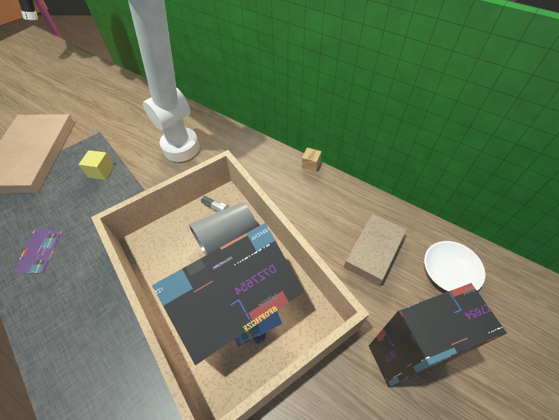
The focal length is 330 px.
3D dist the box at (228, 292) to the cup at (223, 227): 14.0 centimetres.
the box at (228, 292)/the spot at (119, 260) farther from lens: The spot at (119, 260).
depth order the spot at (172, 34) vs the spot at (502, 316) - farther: The spot at (172, 34).
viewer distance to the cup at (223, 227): 53.8 centimetres.
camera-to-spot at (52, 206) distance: 65.7 centimetres.
